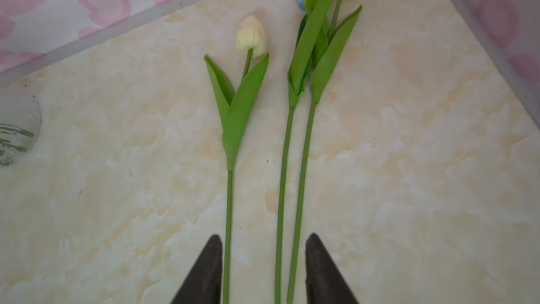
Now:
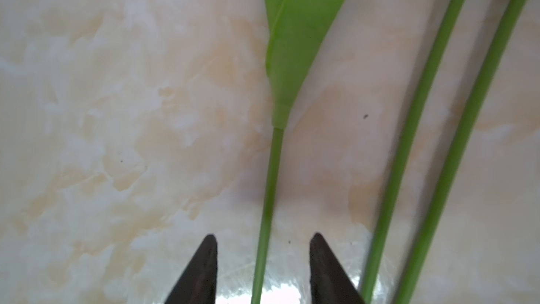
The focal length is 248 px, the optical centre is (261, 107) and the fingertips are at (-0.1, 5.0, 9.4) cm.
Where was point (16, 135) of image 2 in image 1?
[112, 195]
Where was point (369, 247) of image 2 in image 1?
[277, 223]
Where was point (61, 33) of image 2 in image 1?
[137, 144]
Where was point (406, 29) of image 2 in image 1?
[278, 123]
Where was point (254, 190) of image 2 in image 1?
[222, 203]
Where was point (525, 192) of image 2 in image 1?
[339, 183]
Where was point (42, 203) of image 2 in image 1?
[120, 229]
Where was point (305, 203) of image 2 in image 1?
[246, 206]
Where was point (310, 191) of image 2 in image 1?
[248, 200]
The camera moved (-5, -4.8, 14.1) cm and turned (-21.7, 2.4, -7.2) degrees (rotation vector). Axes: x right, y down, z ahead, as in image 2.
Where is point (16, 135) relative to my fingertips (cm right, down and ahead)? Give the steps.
In image 1: (112, 195)
Lens distortion: small
With the camera's turn undone = (112, 195) rotated by (21.7, -2.4, 7.2) degrees = (101, 79)
Shift in x = 101 - 16 = 85 px
Pixels from centre = 101 - 261 = -160 px
Depth = (focal length * move right - pixels from centre * move ahead) / shift = (248 * (-5) - (-160) * 14.1) / 85 = (-1240 - (-2256)) / 85 = 1016 / 85 = 12.0 cm
Right of the camera = (x - centre x) * depth / focal length = (16 - 261) * 12.0 / 248 = -11.9 cm
Down from the camera = (y - centre y) * depth / focal length = (135 - 107) * 12.0 / 248 = 1.4 cm
From the fingertips = (right, down, depth) - fingertips = (-11.9, 1.4, 12.0) - (-0.1, 5.0, 9.4) = (-11.8, -3.6, 2.6) cm
Between the fingers? no
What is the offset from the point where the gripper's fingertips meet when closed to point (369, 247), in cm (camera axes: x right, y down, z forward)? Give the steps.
In image 1: (277, 223)
Lens distortion: small
With the camera's turn undone = (277, 223) rotated by (21.7, -2.4, 7.2) degrees = (258, 122)
Shift in y = 122 - 247 = -125 px
Pixels from centre = 122 - 107 = 15 px
Depth = (focal length * move down - pixels from centre * move ahead) / shift = (248 * (-4.8) - 15 * 14.1) / (-125) = (-1190.4 - 211.5) / (-125) = -1401.9 / (-125) = 11.2 cm
Right of the camera: about 4.9 cm
Down from the camera: about 5.9 cm
From the fingertips = (right, down, depth) - fingertips = (4.9, 5.9, 11.2) - (-0.1, 5.0, 9.4) = (5.0, 0.9, 1.8) cm
Between the fingers? maybe
